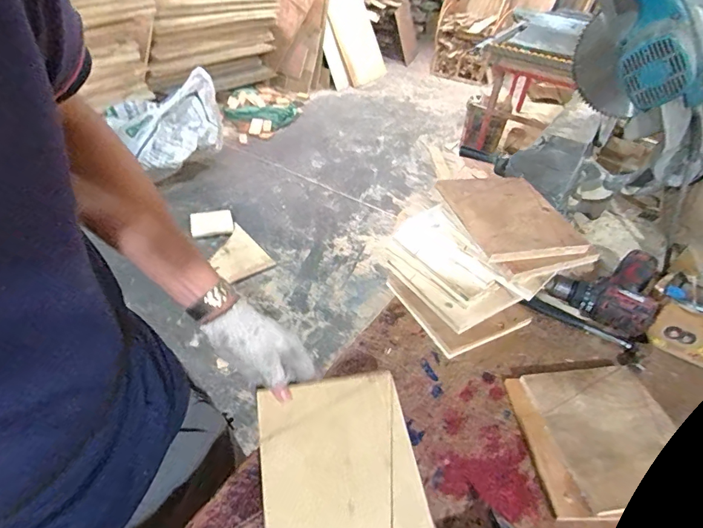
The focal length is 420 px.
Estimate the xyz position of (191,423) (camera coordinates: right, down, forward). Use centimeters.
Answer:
(-20.1, 20.0, 53.3)

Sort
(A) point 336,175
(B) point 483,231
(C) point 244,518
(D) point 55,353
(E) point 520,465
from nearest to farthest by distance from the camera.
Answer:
(D) point 55,353
(C) point 244,518
(E) point 520,465
(B) point 483,231
(A) point 336,175

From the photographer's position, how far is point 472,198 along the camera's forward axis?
0.633 m

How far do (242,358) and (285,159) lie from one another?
6.902 feet

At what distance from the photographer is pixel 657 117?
75.7 centimetres

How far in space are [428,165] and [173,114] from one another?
1370 millimetres

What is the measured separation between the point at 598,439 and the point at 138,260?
0.555 meters

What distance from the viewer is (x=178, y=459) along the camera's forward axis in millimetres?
515

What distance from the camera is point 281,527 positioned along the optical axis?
413 millimetres

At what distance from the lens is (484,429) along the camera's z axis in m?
0.531

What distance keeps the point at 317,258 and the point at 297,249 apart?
0.348 ft

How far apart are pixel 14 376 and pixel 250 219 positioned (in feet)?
5.856

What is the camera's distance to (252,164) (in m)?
2.388

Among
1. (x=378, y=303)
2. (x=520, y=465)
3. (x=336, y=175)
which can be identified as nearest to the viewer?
(x=520, y=465)

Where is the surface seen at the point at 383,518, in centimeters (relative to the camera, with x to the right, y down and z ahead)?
(3.2, 25.5, 42.5)

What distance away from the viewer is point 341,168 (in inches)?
94.38

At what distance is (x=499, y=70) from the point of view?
2.100 m

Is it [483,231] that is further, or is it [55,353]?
[483,231]

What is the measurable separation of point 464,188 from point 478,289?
0.519 ft

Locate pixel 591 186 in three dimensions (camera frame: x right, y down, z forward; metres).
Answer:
(0.501, -0.162, 0.886)

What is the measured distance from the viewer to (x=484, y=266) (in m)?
0.618

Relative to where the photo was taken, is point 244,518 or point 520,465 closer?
point 244,518
